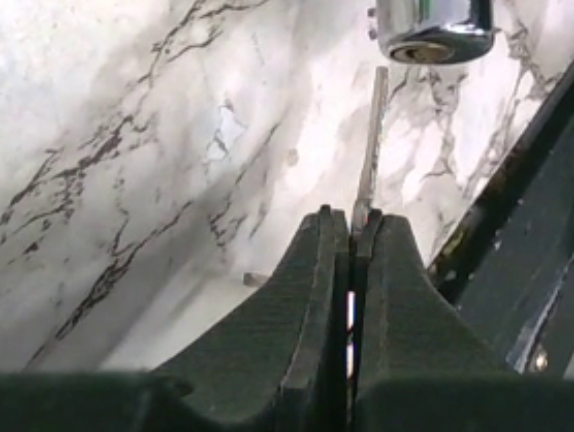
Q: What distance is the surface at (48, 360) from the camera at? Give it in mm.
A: 138 mm
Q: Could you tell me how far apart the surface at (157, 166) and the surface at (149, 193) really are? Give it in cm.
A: 0.5 cm
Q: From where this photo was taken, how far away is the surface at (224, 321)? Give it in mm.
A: 98 mm
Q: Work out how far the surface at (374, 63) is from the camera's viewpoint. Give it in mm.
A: 201 mm
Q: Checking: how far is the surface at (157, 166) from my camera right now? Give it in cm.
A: 14.8 cm
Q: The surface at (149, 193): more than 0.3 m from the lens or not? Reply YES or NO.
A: NO
